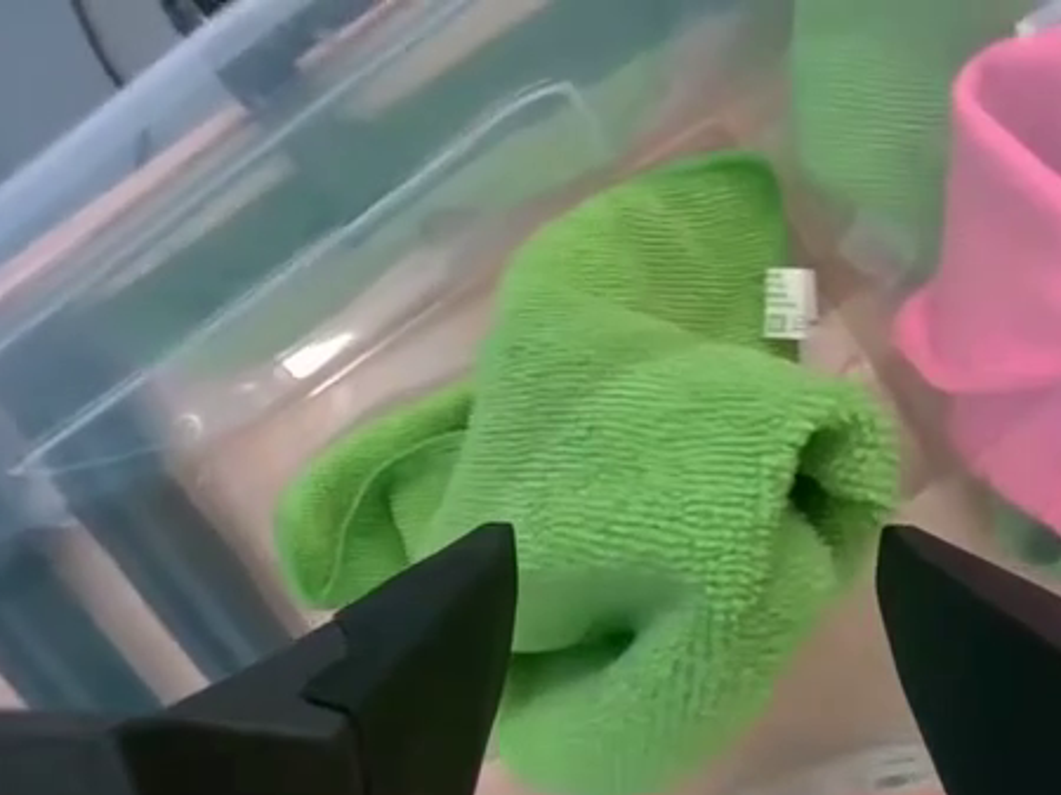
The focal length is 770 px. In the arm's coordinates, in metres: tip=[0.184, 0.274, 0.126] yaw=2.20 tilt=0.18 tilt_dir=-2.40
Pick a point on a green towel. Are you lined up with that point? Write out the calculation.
Green towel: pixel (682, 463)
Going straight down, the gripper lands at: (696, 509)
Offset right in the image ~ -0.002 m
Offset up in the image ~ 0.008 m
Image right, in the arm's axes = (cos(yaw), sin(yaw)) = (cos(2.20), sin(2.20)) = (-0.589, 0.808)
Image up, in the arm's axes = (-sin(yaw), cos(yaw)) = (-0.808, -0.589)
Move = offset right * image right + offset up * image up = -0.002 * (-0.589, 0.808) + 0.008 * (-0.808, -0.589) = (-0.005, -0.006) m
Goal = tip + move = (0.184, 0.274) + (-0.005, -0.006) = (0.179, 0.268) m
Distance to move = sqrt((-0.005)**2 + (-0.006)**2) = 0.008 m
Lined up (within 0.02 m)? 0.008 < 0.02, so yes
